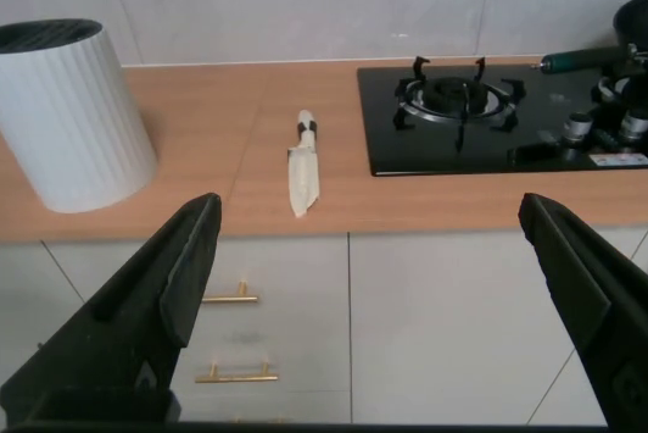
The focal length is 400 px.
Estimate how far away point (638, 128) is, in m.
0.560
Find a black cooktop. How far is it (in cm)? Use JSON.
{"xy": [434, 146], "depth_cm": 57.8}
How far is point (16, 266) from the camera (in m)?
0.494
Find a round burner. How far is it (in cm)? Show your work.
Position in the image: (450, 93)
Opposite edges: (422, 96), (486, 96)
Apparent span = 486 - 422 = 64 px
Physical span ≈ 10.5 cm
Distance from the camera = focal length * physical span / apparent span = 400 * 10.5 / 64 = 65.6 cm
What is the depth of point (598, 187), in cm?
49.8
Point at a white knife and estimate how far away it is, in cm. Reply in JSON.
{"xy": [303, 160], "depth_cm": 54.2}
